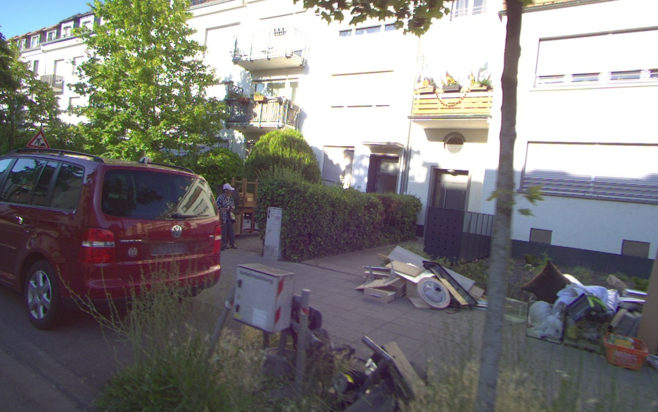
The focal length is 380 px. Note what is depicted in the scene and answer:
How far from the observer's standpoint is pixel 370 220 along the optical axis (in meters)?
9.95

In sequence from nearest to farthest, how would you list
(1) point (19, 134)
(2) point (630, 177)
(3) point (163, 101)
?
(2) point (630, 177), (3) point (163, 101), (1) point (19, 134)

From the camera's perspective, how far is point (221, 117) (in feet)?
55.2

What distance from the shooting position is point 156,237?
3.80 metres

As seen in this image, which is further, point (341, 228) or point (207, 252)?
point (341, 228)

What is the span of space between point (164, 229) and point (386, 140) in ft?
40.3

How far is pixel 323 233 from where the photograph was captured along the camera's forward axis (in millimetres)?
8493

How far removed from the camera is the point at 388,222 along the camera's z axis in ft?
40.0

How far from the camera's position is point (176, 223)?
13.2 ft

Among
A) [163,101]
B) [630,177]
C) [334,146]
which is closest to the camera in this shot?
[630,177]

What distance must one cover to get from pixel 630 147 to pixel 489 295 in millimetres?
7005

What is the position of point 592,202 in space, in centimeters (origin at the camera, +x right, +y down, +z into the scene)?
(719, -8, 1012)

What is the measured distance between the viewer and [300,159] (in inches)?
580

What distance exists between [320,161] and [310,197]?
906 centimetres

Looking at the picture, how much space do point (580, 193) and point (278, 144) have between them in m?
10.1

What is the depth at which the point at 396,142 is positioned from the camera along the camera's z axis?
14906mm

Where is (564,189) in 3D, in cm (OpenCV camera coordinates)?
(672, -45, 1058)

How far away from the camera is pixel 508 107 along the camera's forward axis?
2.05 metres

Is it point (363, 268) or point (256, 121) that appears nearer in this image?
point (363, 268)

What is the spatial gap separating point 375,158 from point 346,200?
7.04 meters

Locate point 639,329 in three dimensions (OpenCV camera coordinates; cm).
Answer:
(367, 140, 433)

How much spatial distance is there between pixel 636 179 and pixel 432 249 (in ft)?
20.0

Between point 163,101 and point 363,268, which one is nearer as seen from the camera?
point 363,268
